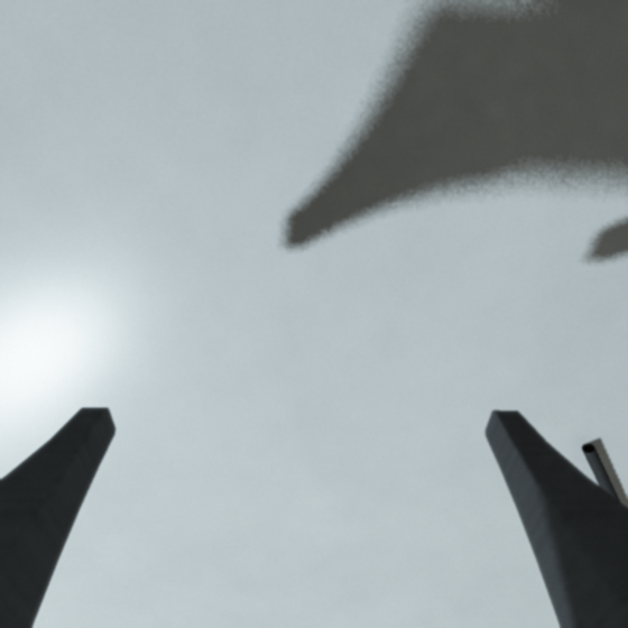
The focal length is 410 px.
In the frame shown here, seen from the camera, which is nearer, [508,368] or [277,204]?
[277,204]

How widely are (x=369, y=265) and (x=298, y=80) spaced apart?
0.170 feet

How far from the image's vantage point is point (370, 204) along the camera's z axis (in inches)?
4.46

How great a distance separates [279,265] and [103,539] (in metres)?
0.149

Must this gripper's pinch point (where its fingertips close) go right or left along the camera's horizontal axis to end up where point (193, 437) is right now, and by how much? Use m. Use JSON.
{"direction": "left", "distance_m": 0.042}

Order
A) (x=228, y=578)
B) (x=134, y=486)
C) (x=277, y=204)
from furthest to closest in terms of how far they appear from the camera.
(x=228, y=578) → (x=134, y=486) → (x=277, y=204)

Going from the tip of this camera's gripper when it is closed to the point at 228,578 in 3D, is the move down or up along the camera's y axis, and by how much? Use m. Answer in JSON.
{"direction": "down", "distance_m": 0.098}

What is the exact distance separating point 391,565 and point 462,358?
110 mm

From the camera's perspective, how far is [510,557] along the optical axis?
17.9 centimetres

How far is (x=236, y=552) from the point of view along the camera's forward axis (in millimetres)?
179

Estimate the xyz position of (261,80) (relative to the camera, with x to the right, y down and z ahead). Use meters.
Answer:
(-0.013, -0.058, 0.100)

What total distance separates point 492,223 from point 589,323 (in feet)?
0.158

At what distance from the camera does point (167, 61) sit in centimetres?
9.9

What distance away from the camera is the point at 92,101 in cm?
10.3

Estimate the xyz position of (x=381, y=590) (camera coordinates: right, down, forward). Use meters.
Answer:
(0.032, 0.129, 0.190)

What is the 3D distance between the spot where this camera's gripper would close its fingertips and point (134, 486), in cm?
10.9

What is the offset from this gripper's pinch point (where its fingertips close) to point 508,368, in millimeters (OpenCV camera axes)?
(68, -5, 46)

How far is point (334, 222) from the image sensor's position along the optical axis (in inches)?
4.54

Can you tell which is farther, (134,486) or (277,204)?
(134,486)

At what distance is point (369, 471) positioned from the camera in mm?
157

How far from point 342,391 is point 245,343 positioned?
38 millimetres

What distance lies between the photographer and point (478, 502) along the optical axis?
0.164m

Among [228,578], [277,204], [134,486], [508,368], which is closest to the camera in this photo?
[277,204]

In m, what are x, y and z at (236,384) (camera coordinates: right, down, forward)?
(-0.027, 0.024, 0.140)

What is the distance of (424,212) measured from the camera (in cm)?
11.4

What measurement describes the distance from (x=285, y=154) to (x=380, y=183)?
0.088 ft
